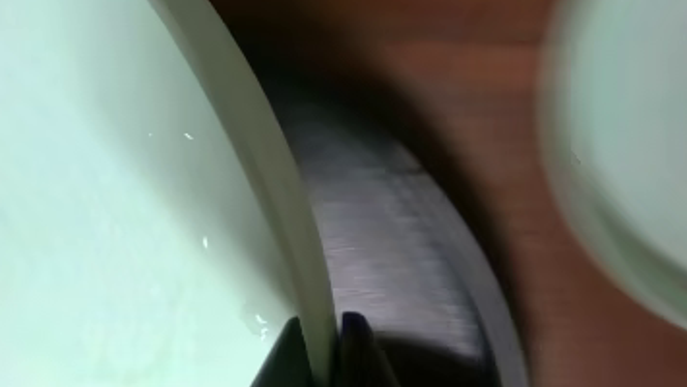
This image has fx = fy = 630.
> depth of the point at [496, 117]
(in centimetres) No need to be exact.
Depth: 23 cm.
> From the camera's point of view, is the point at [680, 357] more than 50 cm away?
nope
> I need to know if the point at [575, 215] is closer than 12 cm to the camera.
nope
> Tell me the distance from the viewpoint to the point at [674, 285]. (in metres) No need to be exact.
Maybe 0.24 m.
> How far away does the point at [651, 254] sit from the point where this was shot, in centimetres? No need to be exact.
23 cm or so.
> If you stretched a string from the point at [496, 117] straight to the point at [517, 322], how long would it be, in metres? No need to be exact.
Approximately 0.08 m.
